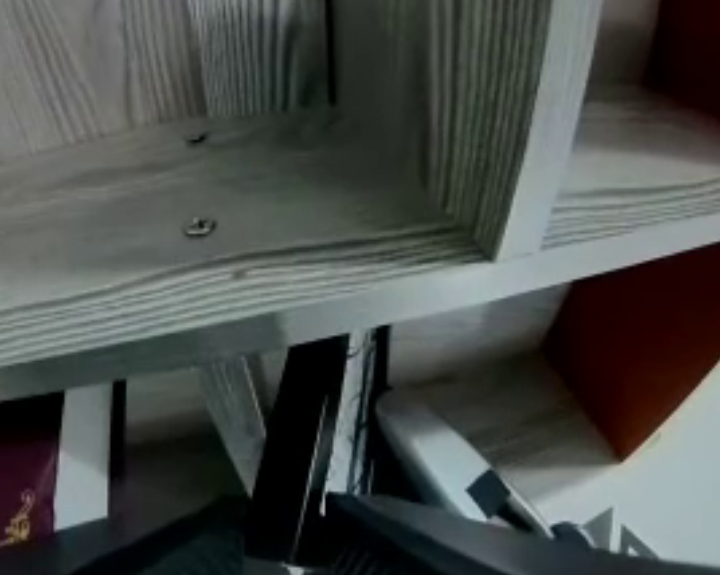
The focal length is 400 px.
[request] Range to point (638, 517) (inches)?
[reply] about 11 in
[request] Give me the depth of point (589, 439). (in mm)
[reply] about 327 mm
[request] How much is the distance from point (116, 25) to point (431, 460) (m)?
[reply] about 0.22 m
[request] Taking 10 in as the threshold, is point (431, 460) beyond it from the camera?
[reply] no
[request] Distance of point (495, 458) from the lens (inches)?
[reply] about 13 in
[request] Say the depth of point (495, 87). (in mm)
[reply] about 68 mm
